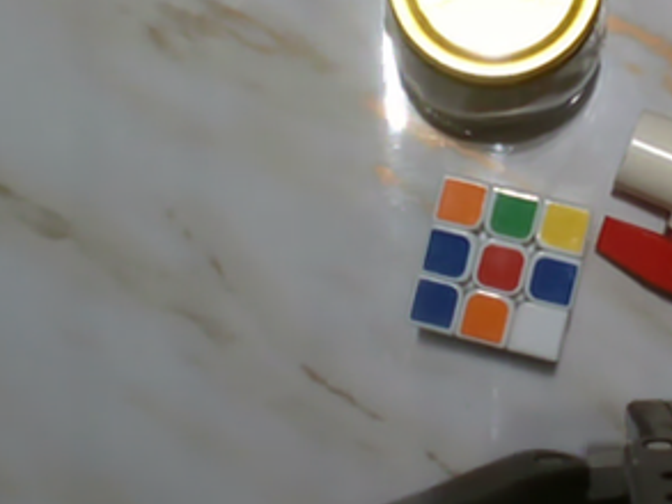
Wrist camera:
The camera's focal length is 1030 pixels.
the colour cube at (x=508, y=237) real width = 5 cm
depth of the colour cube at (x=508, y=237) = 36 cm
